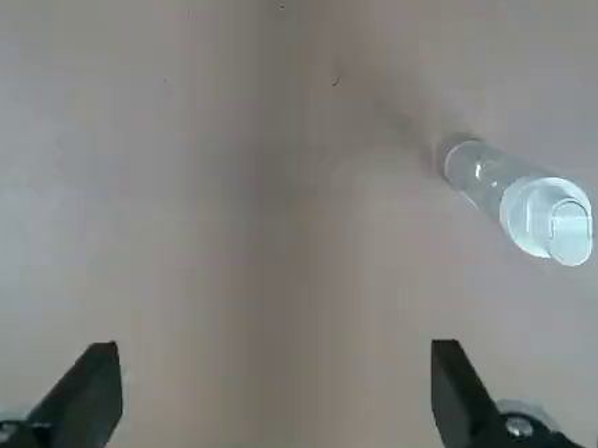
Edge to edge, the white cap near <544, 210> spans 63 millimetres.
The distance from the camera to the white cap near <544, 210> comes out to 368 millimetres.
